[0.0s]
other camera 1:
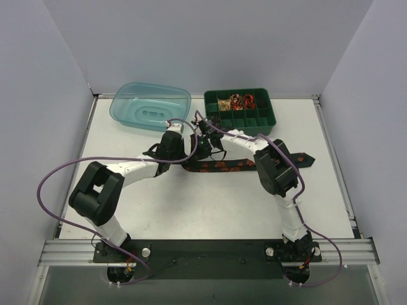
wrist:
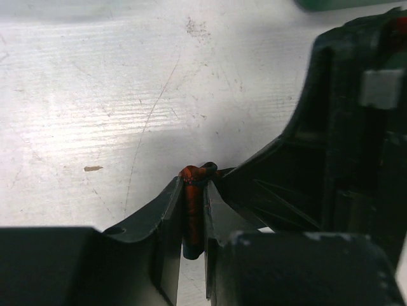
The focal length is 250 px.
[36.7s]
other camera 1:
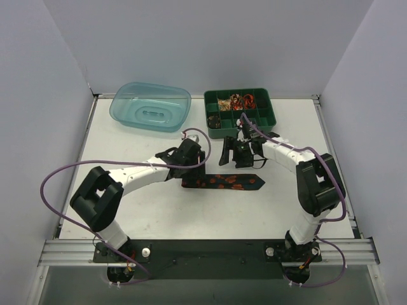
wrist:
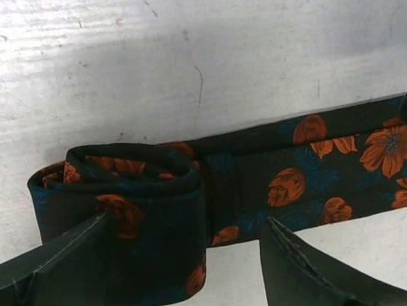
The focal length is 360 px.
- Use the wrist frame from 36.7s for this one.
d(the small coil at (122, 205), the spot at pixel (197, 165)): 2.0 in
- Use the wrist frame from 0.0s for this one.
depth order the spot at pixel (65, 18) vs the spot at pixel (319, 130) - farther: the spot at pixel (65, 18)
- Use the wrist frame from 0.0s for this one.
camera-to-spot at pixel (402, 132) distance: 2.5 in
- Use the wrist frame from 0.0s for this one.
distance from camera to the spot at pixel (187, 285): 7.8 in
